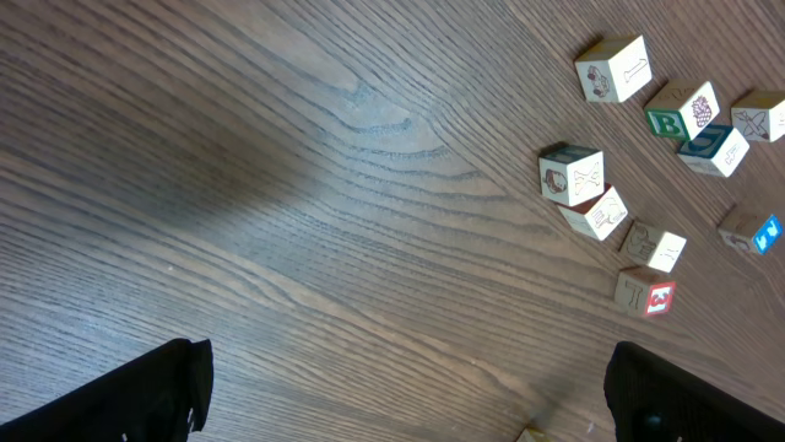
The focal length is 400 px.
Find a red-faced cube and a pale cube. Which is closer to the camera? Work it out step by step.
Red-faced cube: pixel (644, 287), depth: about 32.9 cm
Pale cube: pixel (611, 66), depth: about 24.2 cm
Compare the depths: 24.2 < 32.9
Closer to the camera: pale cube
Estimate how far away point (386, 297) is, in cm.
27.4
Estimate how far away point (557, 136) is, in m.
0.281
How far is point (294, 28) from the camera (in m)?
0.203
